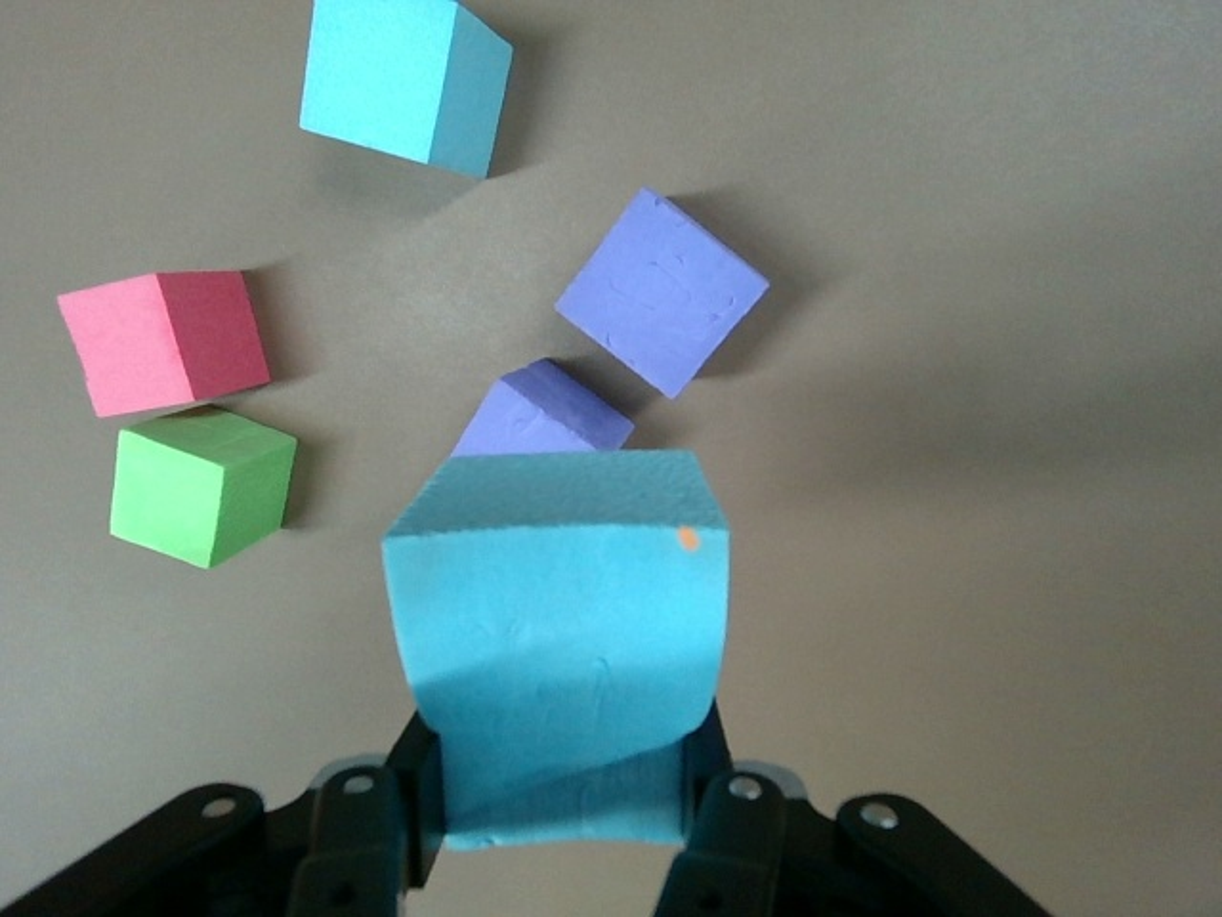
### Could you tell me the width of the purple cube @ x=663, y=291?
(1) 6 centimeters
(2) 3 centimeters
(1)

### Not the length, the width: how wide is the light blue block @ x=558, y=583?
(1) 6 centimeters
(2) 3 centimeters
(1)

### Any idea how far the purple cube @ x=663, y=291 is from the light blue foam cube @ x=405, y=75?
(1) 13 centimeters
(2) 53 centimeters
(3) 106 centimeters
(4) 26 centimeters
(1)

### Does the purple cube @ x=663, y=291 or the light blue block @ x=558, y=583 sit farther from the camera?
(1) the purple cube
(2) the light blue block
(1)

